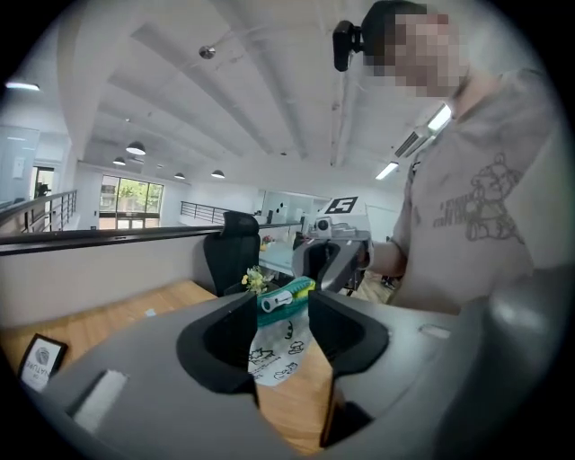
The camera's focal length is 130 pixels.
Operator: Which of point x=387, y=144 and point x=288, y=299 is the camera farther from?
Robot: It would be point x=387, y=144.
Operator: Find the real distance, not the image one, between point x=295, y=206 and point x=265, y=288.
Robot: Close to 4.46 m.
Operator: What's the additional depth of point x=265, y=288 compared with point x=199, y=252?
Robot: 0.19 m, approximately.
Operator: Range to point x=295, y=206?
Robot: It's about 5.16 m away.
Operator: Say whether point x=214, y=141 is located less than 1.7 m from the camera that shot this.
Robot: No.
